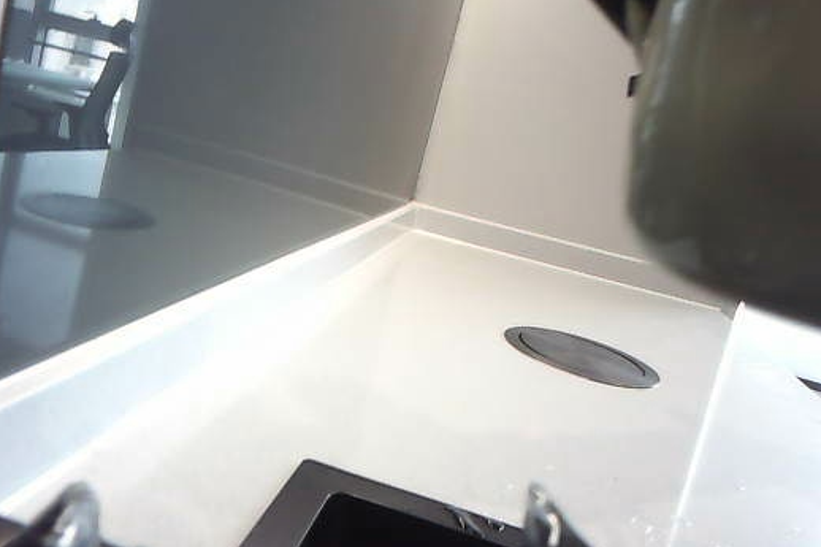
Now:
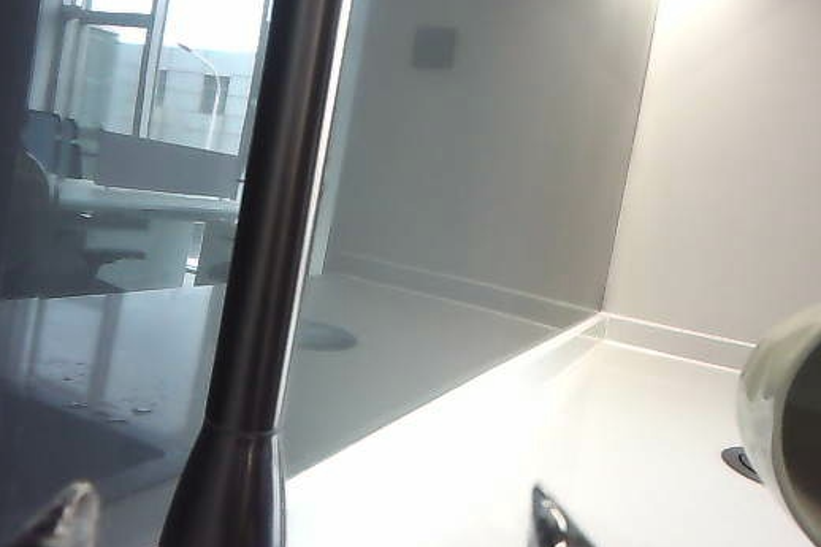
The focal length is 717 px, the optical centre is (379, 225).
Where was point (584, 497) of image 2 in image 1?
[373, 374]
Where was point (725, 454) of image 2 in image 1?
[507, 333]
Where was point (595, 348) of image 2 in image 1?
[403, 236]
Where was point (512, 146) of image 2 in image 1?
[326, 18]
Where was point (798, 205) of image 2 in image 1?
[595, 108]
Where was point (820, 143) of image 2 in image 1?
[621, 49]
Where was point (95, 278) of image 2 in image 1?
out of view
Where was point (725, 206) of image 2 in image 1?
[532, 105]
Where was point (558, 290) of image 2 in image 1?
[370, 178]
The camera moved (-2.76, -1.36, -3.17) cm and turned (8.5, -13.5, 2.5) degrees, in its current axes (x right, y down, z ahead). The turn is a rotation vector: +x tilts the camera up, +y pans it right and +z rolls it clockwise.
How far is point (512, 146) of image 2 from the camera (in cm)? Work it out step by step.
Match in image 1: (326, 18)
Lens distortion: small
Without the rotation = (326, 18) rotated by (-8.5, 13.5, -2.5) degrees = (489, 127)
Disparity in x = 489 − 512 = -23 px
Pixels from centre = 489 − 379 = 110 px
Depth = (focal length × move right − pixels from centre × move ahead) / disparity = (717 × (-2.76) − 110 × (-3.17)) / (-23) = (-1978.92 − (-348.7)) / (-23) = -1630.22 / (-23) = 70.9 cm
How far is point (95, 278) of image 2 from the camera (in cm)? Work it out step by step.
Match in image 1: out of view, so can't triangulate
Estimated depth ≈ 26.9 cm
